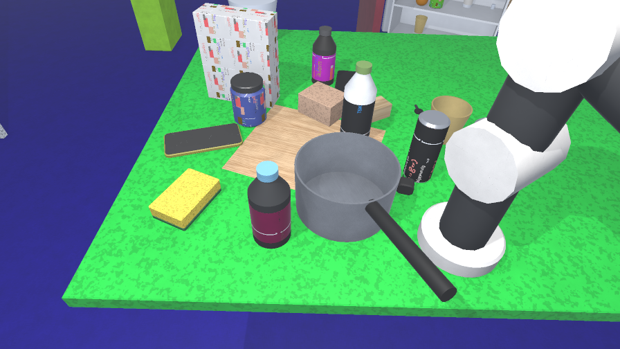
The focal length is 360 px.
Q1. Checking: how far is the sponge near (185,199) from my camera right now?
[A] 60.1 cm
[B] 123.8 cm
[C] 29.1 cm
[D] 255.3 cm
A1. A

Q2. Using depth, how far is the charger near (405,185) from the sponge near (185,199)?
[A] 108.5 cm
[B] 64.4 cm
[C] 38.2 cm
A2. C

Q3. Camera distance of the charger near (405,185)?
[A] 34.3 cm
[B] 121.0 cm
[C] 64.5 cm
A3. C

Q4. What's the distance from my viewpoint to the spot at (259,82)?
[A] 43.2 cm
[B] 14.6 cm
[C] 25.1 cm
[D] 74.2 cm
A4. D

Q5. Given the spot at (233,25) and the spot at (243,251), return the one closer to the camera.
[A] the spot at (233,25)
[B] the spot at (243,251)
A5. B

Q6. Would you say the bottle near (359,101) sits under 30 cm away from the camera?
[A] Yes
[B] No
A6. B

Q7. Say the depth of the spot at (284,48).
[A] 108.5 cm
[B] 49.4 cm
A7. A

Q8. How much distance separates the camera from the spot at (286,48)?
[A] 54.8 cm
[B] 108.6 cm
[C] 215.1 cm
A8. B

